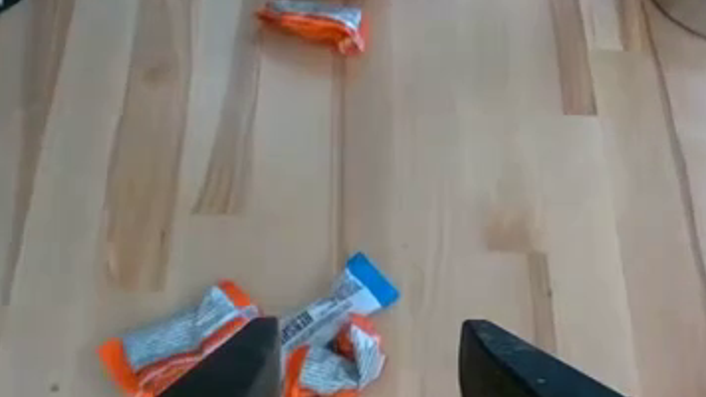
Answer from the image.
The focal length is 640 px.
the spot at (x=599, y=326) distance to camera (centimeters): 36.2
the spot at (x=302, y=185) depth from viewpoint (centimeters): 39.1
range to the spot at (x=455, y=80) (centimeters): 43.2
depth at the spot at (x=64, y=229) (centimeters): 36.9
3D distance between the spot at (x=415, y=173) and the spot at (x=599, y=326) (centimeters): 13.8
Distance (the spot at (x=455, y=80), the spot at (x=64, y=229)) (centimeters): 26.1
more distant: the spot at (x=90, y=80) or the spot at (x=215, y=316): spot at (x=90, y=80)
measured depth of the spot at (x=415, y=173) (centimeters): 39.9
